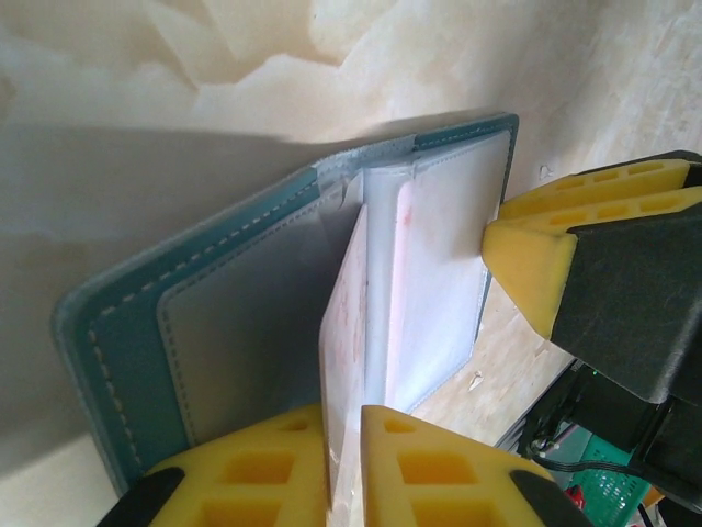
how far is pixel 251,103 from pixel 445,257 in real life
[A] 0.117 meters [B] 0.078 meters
B
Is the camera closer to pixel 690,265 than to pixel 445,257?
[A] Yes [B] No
A
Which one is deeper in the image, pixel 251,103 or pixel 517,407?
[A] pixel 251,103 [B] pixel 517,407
B
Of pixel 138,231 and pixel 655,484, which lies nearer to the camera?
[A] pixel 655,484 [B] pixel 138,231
B
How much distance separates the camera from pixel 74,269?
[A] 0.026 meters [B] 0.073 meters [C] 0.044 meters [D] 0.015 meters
B
